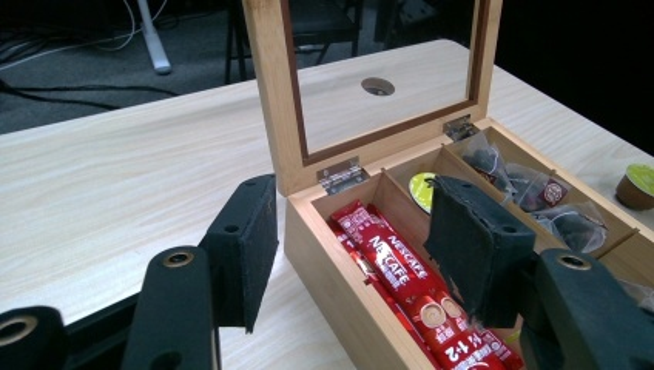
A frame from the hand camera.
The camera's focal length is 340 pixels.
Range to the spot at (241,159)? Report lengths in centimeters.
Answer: It's roughly 35.6 centimeters from the lens.
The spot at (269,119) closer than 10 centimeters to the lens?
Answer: No
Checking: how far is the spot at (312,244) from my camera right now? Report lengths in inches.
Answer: It's about 8.8 inches away.
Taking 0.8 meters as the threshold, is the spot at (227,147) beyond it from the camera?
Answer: No
